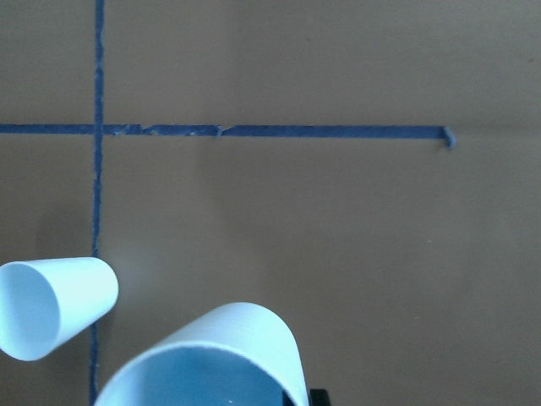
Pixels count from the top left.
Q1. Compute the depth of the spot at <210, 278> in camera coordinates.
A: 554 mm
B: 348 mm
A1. B: 348 mm

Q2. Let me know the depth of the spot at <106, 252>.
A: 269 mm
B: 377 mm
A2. B: 377 mm

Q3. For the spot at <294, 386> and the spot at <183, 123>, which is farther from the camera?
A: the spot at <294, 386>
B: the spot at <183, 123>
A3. B: the spot at <183, 123>

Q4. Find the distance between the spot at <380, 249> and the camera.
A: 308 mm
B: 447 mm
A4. A: 308 mm

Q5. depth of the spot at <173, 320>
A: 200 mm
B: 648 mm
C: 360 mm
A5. C: 360 mm

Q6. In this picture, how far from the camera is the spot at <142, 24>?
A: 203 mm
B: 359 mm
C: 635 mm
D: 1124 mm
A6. B: 359 mm

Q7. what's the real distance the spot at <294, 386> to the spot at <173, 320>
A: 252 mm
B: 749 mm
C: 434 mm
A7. A: 252 mm

